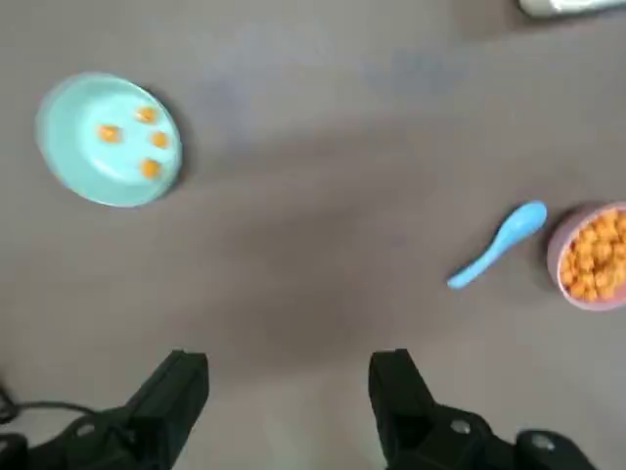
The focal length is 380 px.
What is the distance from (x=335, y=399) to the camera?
542 mm

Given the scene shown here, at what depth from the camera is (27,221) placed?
1.343 ft

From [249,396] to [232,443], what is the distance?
89mm

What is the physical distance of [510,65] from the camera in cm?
41.3

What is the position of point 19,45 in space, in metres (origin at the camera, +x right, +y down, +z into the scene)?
(-0.280, -0.183, 0.355)

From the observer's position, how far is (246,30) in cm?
37.3

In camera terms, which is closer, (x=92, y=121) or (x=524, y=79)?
(x=92, y=121)

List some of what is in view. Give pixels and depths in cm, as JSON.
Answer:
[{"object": "pink bowl", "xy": [590, 256], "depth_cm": 47.2}, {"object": "bench", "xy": [324, 275], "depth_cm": 47.4}, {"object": "green bowl", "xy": [110, 141], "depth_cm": 38.5}, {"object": "blue spoon", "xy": [497, 245], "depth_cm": 47.7}]

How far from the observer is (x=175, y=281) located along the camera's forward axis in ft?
1.486

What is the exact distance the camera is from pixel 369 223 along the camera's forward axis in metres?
0.457

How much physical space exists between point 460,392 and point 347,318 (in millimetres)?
226

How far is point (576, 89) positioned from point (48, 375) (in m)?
0.727

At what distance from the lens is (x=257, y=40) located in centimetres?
37.7

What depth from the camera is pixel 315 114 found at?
0.408m

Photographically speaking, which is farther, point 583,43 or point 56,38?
point 583,43

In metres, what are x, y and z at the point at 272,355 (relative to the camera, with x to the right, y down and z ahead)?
(-0.058, 0.156, 0.504)

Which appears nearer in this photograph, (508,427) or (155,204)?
(155,204)

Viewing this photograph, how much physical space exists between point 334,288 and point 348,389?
0.164 meters
